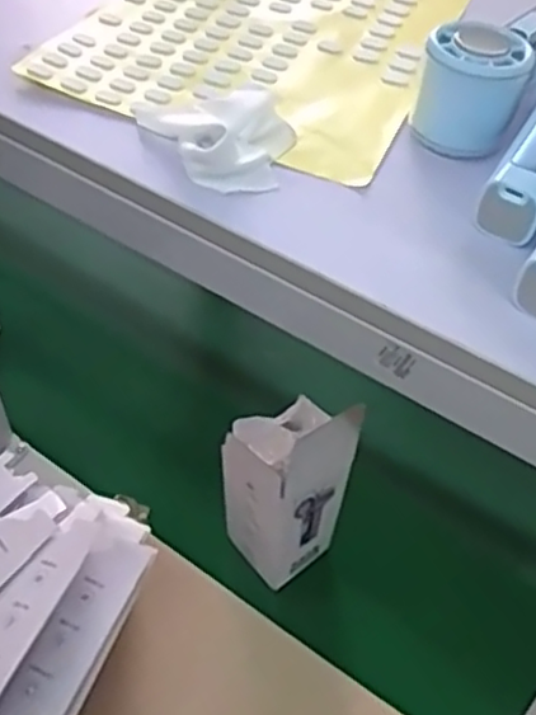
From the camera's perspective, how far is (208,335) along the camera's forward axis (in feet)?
3.383

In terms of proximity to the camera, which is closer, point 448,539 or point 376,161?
point 376,161

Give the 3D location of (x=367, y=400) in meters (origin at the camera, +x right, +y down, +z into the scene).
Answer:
(0.130, 0.053, 1.085)

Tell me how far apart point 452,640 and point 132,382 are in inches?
20.76

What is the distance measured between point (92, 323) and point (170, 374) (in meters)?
0.120

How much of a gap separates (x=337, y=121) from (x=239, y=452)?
312 millimetres

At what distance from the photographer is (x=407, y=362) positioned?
416 mm

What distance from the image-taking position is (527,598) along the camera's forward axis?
1.084 metres

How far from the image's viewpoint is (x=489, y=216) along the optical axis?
1.347ft

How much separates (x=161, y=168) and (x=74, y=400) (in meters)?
0.609

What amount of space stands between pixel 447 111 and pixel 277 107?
0.099 meters

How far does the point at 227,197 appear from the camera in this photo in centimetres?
43.6

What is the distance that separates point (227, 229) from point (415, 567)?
2.634ft

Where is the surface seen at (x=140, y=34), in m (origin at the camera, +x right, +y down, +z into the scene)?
(-0.088, -0.222, 0.529)

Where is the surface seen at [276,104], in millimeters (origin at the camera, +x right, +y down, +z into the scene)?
(5, -152, 471)

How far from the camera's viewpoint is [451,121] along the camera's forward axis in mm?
454

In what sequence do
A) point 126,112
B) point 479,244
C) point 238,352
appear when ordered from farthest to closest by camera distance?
point 238,352, point 126,112, point 479,244

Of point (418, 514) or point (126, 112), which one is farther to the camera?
point (418, 514)

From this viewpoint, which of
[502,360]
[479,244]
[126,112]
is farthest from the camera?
[126,112]

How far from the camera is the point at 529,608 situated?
1083 mm

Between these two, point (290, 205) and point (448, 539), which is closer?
point (290, 205)

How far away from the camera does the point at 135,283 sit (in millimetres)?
1014

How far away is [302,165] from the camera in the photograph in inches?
17.82
